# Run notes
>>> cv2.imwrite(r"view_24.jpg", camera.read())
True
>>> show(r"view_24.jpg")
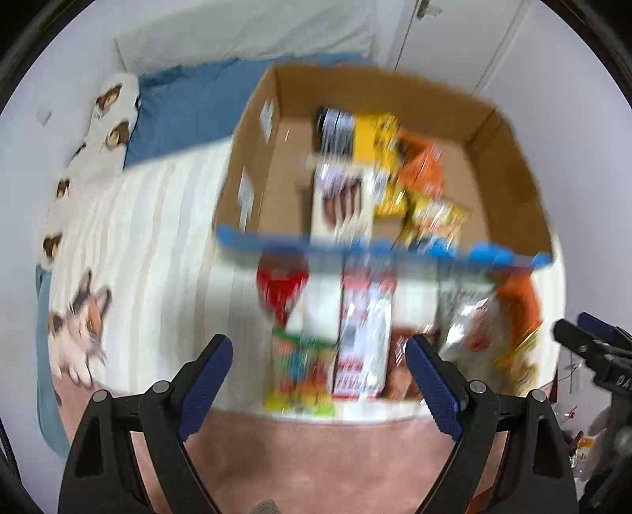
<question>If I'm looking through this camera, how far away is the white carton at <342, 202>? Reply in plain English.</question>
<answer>The white carton at <342, 202> lies at roughly 24.1 centimeters from the camera.</answer>
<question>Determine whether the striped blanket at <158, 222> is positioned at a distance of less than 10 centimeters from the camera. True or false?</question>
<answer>False</answer>
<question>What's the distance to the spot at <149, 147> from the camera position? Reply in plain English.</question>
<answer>Measured from the camera, the spot at <149, 147> is 71.7 centimeters away.</answer>
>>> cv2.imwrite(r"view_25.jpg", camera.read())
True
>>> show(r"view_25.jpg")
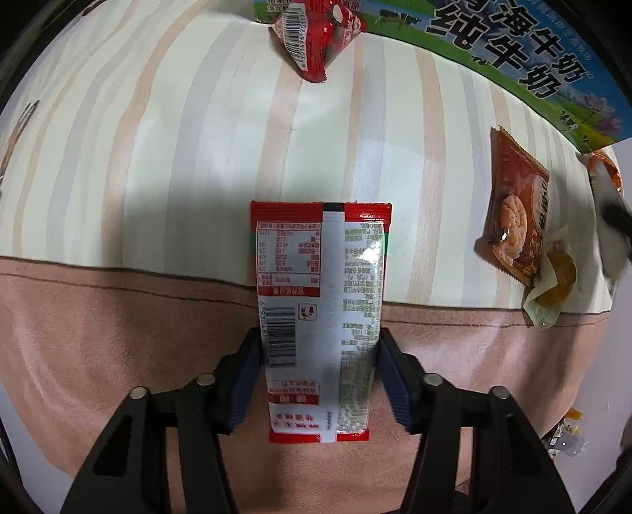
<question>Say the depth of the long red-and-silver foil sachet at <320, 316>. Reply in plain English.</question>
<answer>The distance from the camera to the long red-and-silver foil sachet at <320, 316> is 10.0 centimeters.</answer>
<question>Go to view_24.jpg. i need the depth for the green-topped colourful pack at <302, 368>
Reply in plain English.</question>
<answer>The green-topped colourful pack at <302, 368> lies at roughly 24.2 centimeters from the camera.</answer>
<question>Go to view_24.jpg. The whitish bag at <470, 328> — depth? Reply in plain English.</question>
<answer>The whitish bag at <470, 328> sits 23.5 centimeters from the camera.</answer>
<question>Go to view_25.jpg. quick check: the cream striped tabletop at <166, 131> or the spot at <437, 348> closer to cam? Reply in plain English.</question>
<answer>Comparing the cream striped tabletop at <166, 131> and the spot at <437, 348>, the smaller distance from the camera belongs to the cream striped tabletop at <166, 131>.</answer>
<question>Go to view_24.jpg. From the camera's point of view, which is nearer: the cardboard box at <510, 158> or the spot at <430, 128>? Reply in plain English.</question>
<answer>Looking at the cardboard box at <510, 158> and the spot at <430, 128>, what sits nearer the lens is the cardboard box at <510, 158>.</answer>
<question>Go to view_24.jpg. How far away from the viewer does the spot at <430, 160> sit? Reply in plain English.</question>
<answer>The depth of the spot at <430, 160> is 27.5 centimeters.</answer>
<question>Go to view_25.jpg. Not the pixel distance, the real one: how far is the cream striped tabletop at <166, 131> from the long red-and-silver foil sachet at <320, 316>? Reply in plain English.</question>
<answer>Going straight from the cream striped tabletop at <166, 131> to the long red-and-silver foil sachet at <320, 316> covers 11.7 centimeters.</answer>
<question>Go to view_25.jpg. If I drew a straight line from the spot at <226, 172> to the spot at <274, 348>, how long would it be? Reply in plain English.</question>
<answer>The real-world distance between the spot at <226, 172> and the spot at <274, 348> is approximately 8.0 centimeters.</answer>
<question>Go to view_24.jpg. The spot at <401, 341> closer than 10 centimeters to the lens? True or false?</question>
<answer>False</answer>
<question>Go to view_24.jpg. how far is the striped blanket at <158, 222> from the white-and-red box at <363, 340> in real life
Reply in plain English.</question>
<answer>Taking depth into account, the white-and-red box at <363, 340> and the striped blanket at <158, 222> are 29.5 centimeters apart.</answer>
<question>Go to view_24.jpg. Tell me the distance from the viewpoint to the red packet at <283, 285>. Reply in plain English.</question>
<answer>From where the picture was taken, the red packet at <283, 285> is about 24.9 centimeters away.</answer>
